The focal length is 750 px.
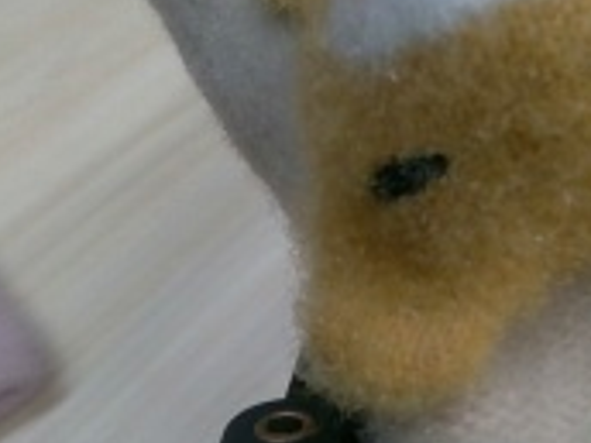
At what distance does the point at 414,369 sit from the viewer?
6.5cm

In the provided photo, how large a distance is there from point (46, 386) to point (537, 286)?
22.1 centimetres

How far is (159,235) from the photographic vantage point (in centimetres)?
28.5

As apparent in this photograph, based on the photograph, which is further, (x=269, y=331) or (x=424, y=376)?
(x=269, y=331)

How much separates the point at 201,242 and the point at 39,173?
68 mm

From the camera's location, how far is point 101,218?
290 mm

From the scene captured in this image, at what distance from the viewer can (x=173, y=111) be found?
1.042ft

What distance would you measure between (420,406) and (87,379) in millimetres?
207

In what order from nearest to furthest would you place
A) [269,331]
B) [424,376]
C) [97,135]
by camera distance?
[424,376]
[269,331]
[97,135]

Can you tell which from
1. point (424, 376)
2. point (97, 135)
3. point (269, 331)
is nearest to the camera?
point (424, 376)

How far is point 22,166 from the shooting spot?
0.30m

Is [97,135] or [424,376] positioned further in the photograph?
[97,135]

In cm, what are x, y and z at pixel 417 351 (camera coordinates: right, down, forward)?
(1.1, 1.2, 6.5)

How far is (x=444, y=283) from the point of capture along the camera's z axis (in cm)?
6.5

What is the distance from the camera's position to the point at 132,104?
32.0 cm

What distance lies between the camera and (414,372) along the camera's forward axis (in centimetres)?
6.5

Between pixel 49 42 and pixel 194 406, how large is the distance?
177mm

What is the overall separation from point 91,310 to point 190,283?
0.03 m

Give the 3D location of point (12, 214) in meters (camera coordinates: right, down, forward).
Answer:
(-0.100, -0.002, 0.292)

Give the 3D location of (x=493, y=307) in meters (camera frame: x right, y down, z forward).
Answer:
(0.018, 0.008, 0.064)

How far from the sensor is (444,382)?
0.07 m

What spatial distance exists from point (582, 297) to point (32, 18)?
1.077 ft
